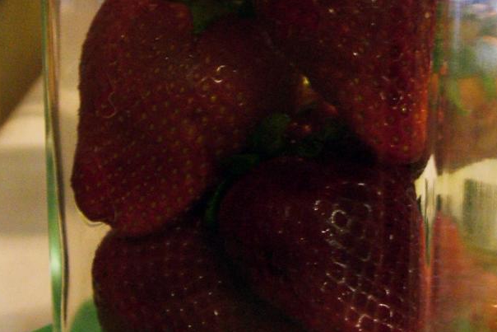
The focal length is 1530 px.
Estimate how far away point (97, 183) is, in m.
0.35
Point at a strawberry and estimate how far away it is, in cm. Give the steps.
Location: (164, 101)
Edge pixels: (113, 226), (208, 0)
Apparent size = √((208 - 113)² + (226 - 0)²) = 245 px
Actual size ≈ 5.4 cm
Depth = focal length × actual size / apparent size = 1530 × 5.4 / 245 = 33.7 cm
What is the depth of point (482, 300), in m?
0.34
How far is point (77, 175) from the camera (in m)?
0.35
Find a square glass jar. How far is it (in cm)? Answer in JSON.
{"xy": [307, 121], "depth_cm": 32.6}
